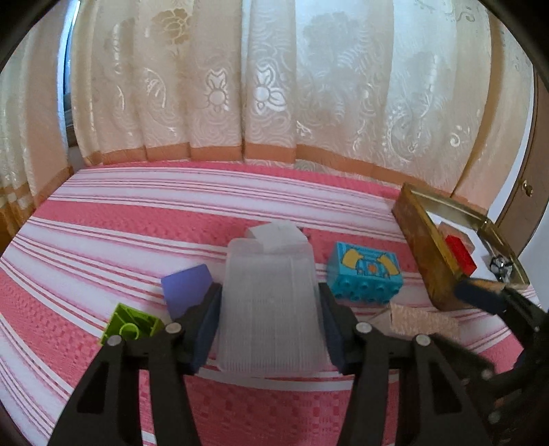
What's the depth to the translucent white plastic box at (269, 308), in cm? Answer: about 10.5 cm
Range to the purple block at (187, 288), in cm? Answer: about 13.9 cm
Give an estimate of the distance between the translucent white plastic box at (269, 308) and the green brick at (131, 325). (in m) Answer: about 0.079 m
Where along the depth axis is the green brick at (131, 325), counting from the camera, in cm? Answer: about 9.1 cm
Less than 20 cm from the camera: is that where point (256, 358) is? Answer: yes
